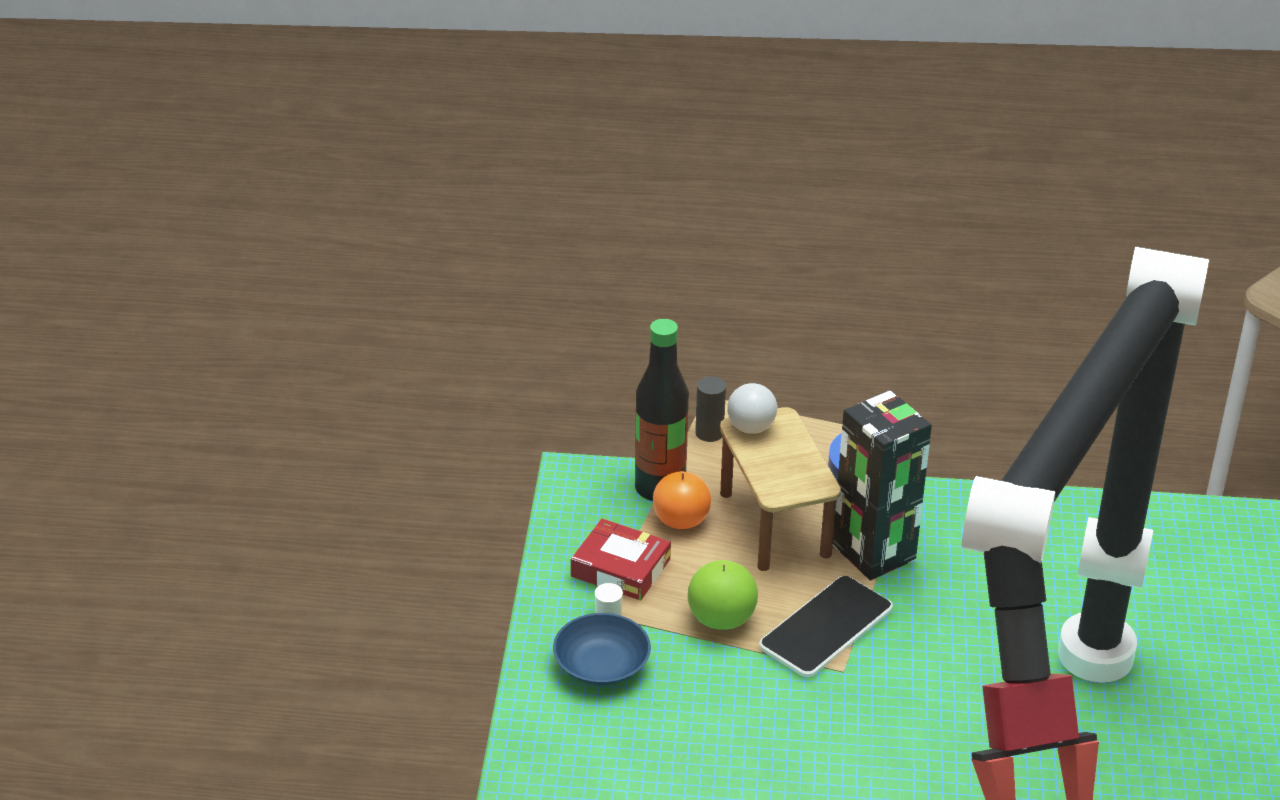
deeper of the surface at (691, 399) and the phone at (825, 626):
the surface at (691, 399)
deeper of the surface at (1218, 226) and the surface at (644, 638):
the surface at (1218, 226)
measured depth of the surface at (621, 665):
2.44 m
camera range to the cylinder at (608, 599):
2.48 m
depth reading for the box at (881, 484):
2.46 m
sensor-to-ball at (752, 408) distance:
2.55 m
